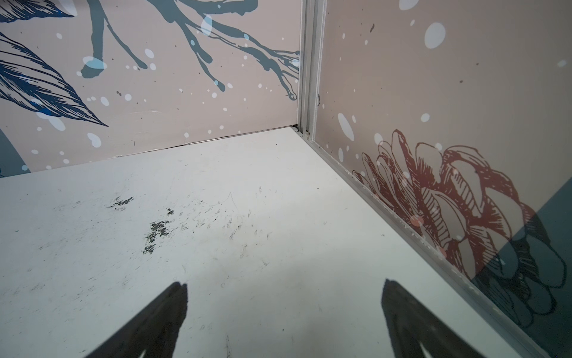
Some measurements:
Operator: The spot at pixel x=246, y=270 or the spot at pixel x=69, y=86: which one is nearer the camera?
Robot: The spot at pixel x=246, y=270
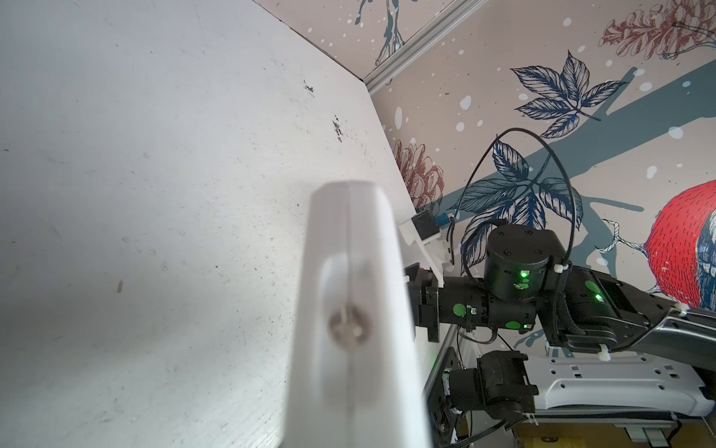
Operator: The spot at pixel x=467, y=174 or the spot at pixel x=242, y=97: which one is nearer the camera?
Robot: The spot at pixel x=242, y=97
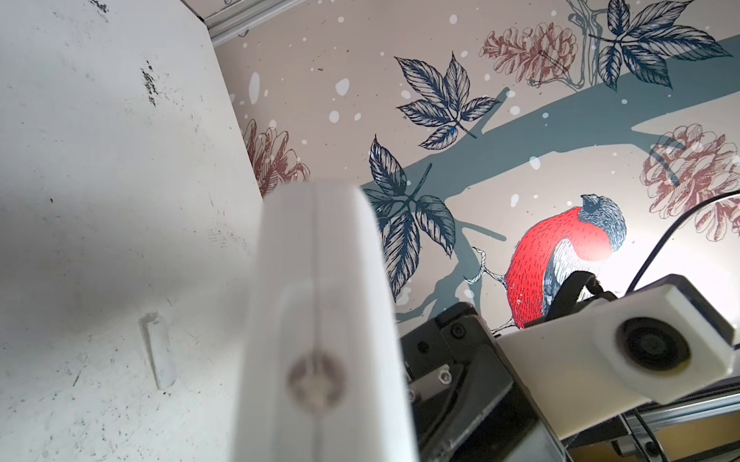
Operator: The spot at pixel x=441, y=139 or the spot at pixel x=624, y=303: which one is nearer the camera?
Robot: The spot at pixel x=624, y=303
